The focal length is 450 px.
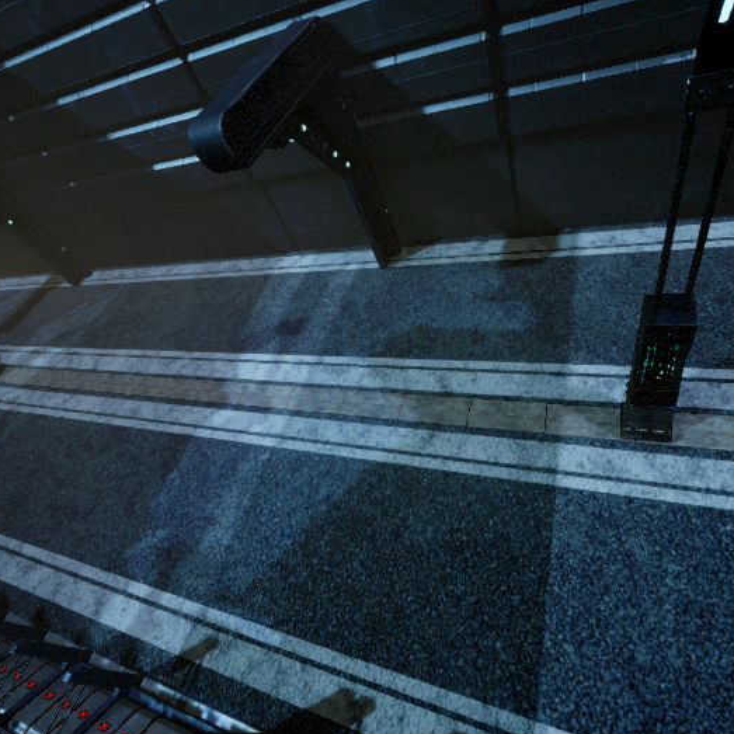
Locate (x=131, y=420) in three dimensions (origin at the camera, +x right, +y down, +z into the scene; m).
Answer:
(-5.46, 1.25, 10.72)

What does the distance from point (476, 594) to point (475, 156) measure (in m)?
7.91

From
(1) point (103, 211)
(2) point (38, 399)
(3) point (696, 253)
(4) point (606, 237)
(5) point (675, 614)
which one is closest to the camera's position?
(3) point (696, 253)

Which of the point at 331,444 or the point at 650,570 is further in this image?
the point at 331,444

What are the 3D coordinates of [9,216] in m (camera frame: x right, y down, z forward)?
(-11.12, -4.67, 14.61)

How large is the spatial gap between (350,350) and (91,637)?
21.9 ft

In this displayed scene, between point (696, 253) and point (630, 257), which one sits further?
point (630, 257)

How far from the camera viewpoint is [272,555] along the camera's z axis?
7.30 metres

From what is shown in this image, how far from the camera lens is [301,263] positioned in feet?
40.7

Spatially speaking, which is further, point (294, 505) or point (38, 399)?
point (38, 399)

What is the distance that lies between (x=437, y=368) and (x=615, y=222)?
16.1 feet

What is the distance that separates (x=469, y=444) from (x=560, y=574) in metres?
2.29

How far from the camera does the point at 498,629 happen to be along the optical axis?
18.2ft

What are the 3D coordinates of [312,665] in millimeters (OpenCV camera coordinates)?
(-724, 4044, 6072)

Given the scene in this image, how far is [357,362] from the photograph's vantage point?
9309 millimetres

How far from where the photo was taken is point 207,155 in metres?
6.20

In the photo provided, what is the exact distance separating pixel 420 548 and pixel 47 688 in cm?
581

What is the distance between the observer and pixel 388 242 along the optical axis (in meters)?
10.8

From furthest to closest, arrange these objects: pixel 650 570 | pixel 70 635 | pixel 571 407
pixel 70 635
pixel 571 407
pixel 650 570

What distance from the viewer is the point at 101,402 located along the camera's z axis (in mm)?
11596

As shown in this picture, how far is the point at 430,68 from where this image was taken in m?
7.77

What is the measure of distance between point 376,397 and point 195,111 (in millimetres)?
7470

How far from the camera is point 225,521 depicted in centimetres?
803
